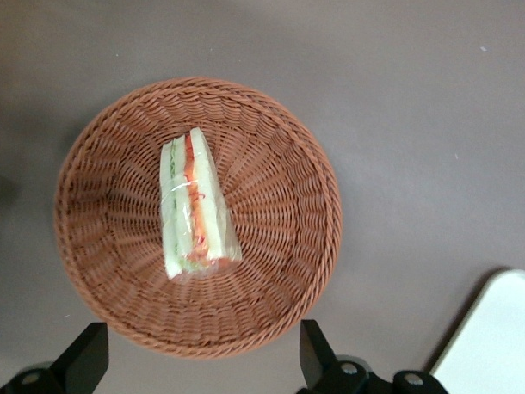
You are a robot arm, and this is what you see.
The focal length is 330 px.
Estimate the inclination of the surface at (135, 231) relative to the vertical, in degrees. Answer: 85
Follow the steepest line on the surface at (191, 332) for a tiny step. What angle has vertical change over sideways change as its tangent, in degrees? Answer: 55
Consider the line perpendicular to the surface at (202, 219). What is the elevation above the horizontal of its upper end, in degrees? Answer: 52
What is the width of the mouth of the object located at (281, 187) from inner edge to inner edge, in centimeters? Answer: 27
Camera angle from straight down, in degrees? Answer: 9
